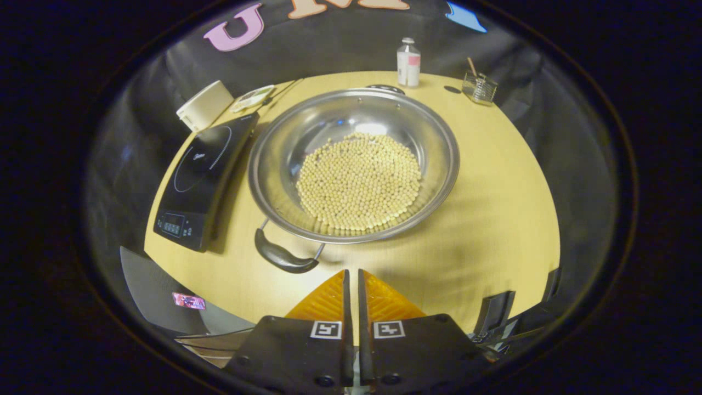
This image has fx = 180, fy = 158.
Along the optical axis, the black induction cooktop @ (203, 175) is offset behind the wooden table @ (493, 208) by 51 millimeters.
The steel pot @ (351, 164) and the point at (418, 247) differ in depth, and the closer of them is the point at (418, 247).
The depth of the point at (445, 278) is 178 millimeters.
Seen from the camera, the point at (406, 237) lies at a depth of 211 millimeters.
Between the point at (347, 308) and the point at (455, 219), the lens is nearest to the point at (347, 308).
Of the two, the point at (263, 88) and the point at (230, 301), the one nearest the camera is the point at (230, 301).
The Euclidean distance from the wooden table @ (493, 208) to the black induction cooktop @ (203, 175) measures 527 millimeters.
